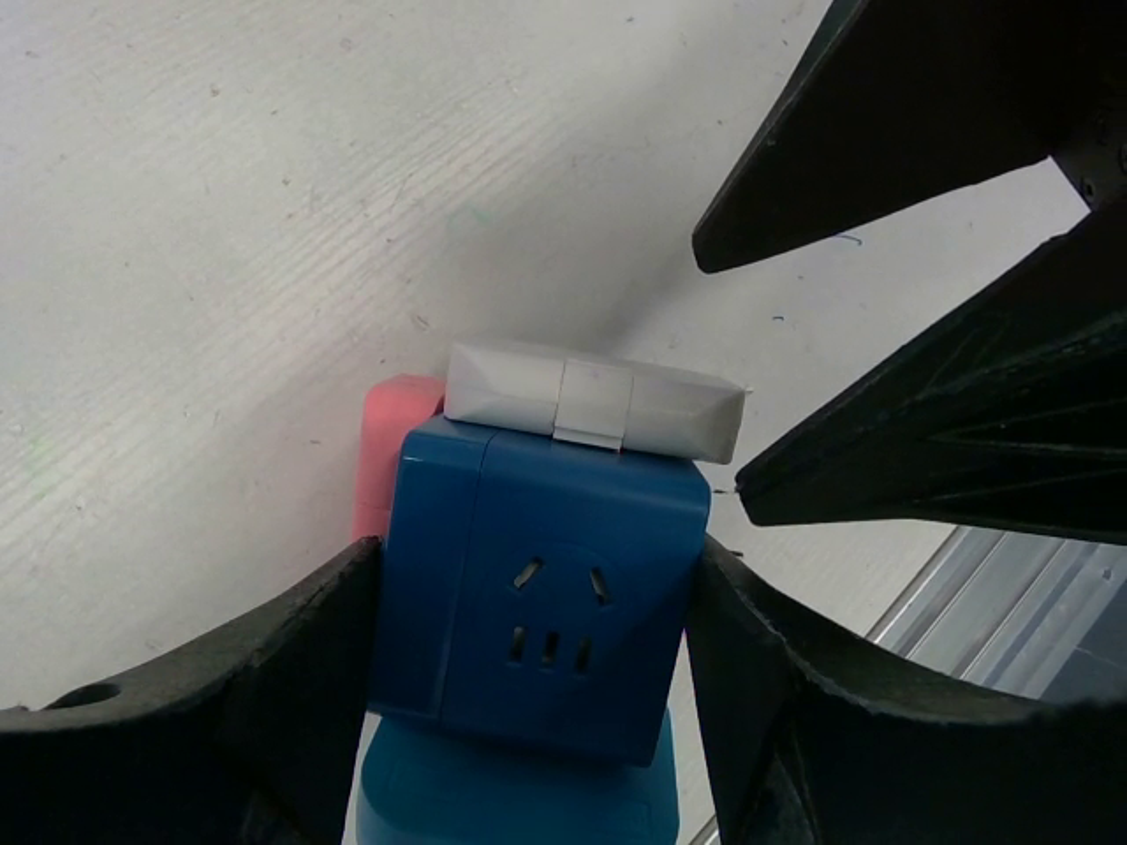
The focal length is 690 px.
Compared with the pink plug at (400, 404), is the blue cube socket at (541, 555) down or up in the picture?
Answer: Down
In the robot's view, is the blue cube socket at (541, 555) wider than 10 centimetres? Return a boolean.
Answer: False
